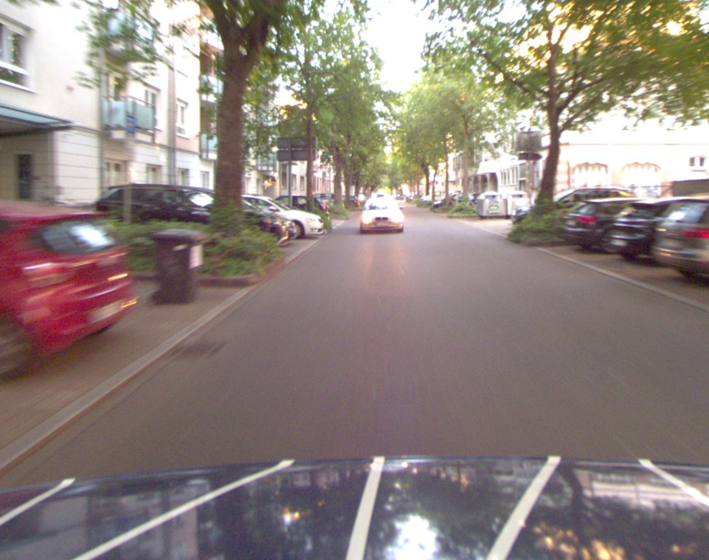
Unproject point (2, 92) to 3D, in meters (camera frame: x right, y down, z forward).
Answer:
(-8.21, -4.42, 12.01)

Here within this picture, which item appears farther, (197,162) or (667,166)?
(667,166)

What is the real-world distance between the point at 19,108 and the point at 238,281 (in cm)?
818

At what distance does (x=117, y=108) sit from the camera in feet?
52.9

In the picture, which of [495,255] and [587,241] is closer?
[587,241]

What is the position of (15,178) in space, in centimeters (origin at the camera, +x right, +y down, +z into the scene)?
(-921, -283, 1437)

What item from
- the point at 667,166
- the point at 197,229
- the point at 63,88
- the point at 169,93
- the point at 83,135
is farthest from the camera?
the point at 667,166

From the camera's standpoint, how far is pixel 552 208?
643 inches

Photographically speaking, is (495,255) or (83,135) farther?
(83,135)

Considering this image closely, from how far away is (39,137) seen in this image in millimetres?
13317

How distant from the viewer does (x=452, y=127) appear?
35521 millimetres

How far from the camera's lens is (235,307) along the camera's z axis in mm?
8224

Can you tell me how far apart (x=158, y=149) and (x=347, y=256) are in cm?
1078

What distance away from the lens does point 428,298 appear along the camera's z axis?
8.35m

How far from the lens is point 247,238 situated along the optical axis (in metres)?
9.55

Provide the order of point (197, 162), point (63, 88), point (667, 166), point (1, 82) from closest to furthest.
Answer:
1. point (1, 82)
2. point (63, 88)
3. point (197, 162)
4. point (667, 166)

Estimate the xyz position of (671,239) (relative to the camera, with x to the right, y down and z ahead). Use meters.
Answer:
(5.43, -0.69, 8.57)

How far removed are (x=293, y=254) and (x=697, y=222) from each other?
9656 mm

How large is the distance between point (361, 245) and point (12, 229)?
1250 centimetres

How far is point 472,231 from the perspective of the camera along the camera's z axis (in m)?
22.1

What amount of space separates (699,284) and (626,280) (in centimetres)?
122

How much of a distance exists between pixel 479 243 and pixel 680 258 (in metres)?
8.90

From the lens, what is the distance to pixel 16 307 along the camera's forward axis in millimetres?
4478
